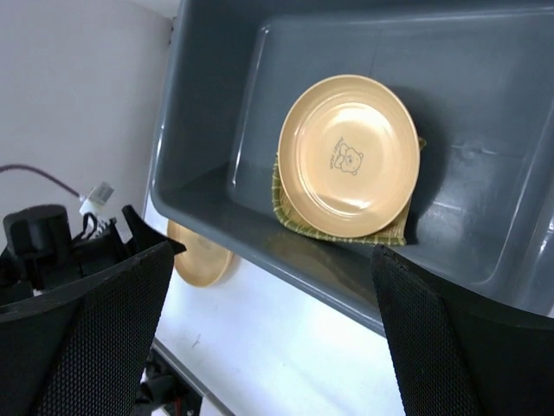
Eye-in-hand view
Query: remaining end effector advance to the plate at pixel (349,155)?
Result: About 242 mm, forward only.
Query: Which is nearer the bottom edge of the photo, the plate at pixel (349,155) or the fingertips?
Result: The fingertips are nearer the bottom of the photo than the plate at pixel (349,155).
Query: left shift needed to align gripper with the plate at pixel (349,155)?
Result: nope
